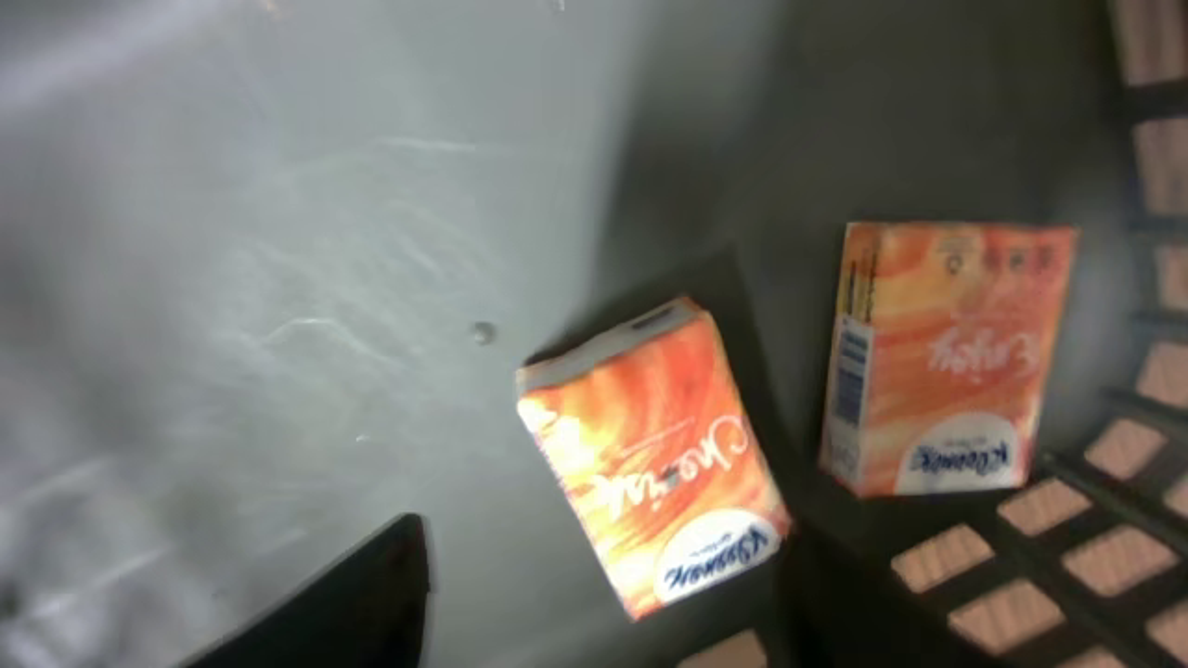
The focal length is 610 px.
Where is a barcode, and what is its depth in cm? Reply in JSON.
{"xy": [856, 346], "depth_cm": 16.2}
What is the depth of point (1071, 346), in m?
0.18
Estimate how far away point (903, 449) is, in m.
0.16
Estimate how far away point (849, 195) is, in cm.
16.8
